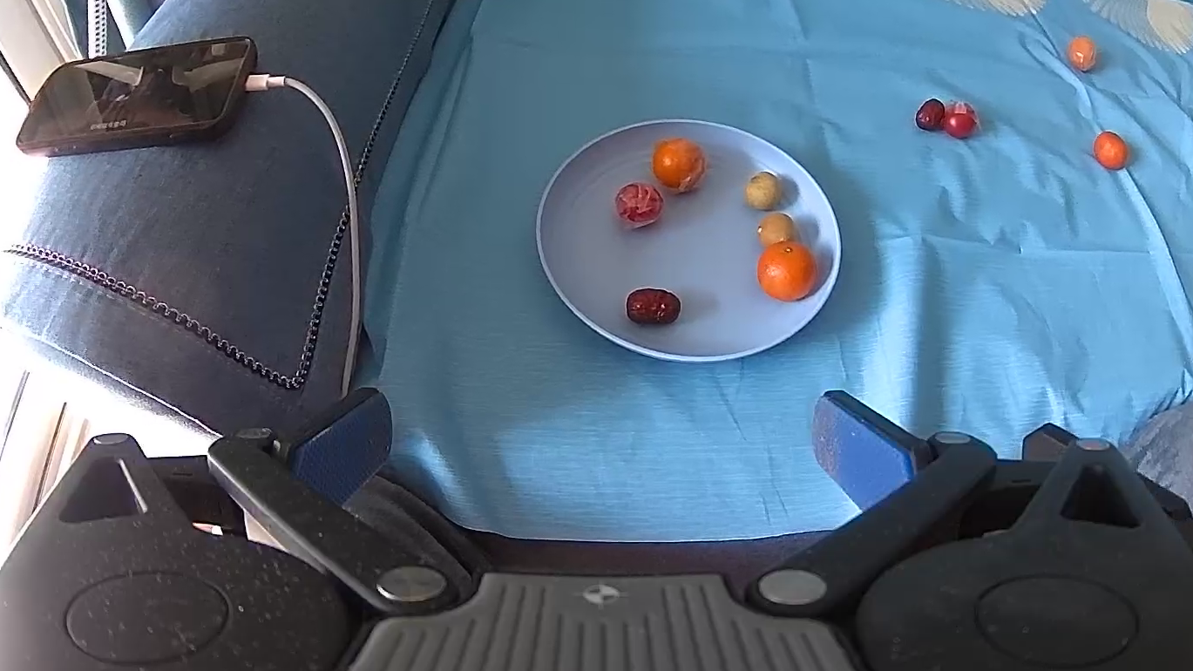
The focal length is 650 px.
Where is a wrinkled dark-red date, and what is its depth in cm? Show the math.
Location: (647, 308)
Endpoints: (626, 306), (680, 306)
Apparent size = 680 - 626 = 54 px
True size: about 3.3 cm
Depth = focal length * true size / apparent size = 650 * 3.3 / 54 = 39.7 cm
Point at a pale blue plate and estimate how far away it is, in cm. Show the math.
Location: (700, 252)
Endpoints: (537, 241), (839, 241)
Apparent size = 839 - 537 = 302 px
True size: about 20.1 cm
Depth = focal length * true size / apparent size = 650 * 20.1 / 302 = 43.3 cm
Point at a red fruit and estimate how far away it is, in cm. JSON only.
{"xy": [932, 114], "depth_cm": 50.3}
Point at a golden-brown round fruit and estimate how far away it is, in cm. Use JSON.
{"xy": [777, 228], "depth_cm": 42.3}
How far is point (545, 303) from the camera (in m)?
0.407
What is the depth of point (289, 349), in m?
0.319
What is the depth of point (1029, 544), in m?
0.059
